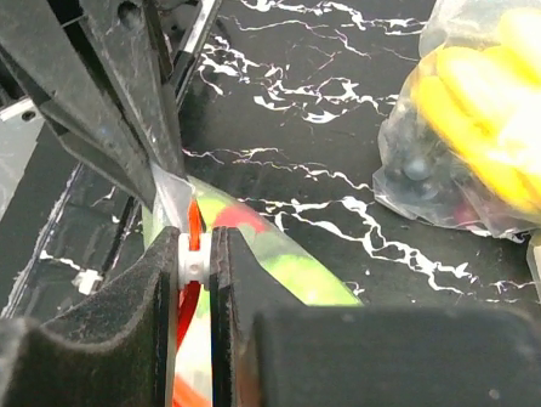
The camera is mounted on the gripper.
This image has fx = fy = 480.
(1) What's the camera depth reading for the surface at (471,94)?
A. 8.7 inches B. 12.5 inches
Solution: B
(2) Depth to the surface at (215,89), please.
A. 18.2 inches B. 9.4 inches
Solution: A
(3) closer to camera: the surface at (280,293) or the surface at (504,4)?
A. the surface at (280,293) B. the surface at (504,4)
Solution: A
